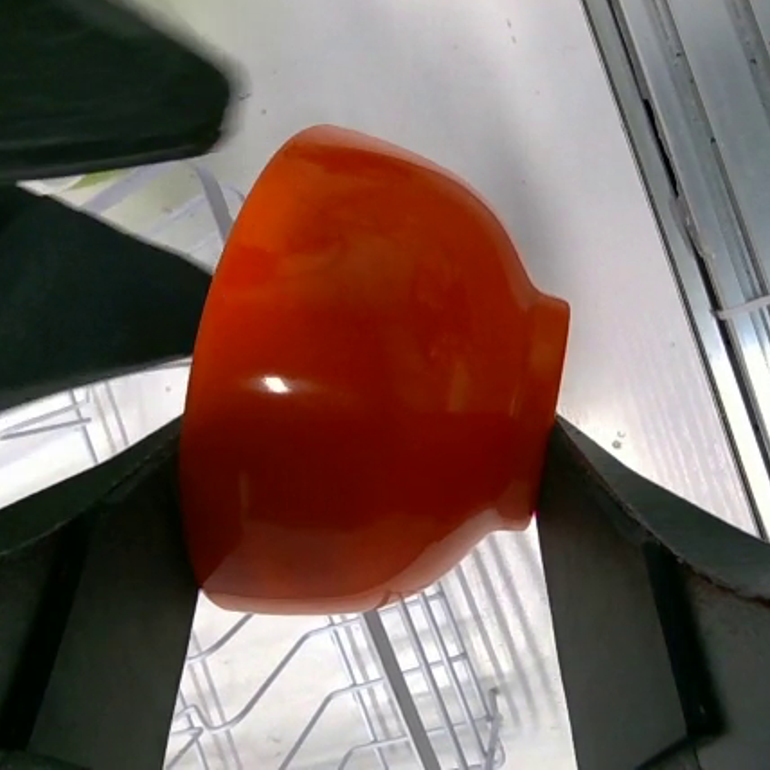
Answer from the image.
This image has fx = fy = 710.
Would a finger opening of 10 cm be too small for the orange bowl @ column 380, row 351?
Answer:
No.
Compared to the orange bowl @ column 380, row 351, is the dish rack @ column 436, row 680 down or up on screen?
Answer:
Down.
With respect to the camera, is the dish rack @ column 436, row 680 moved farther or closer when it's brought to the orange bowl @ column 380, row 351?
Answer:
Closer.
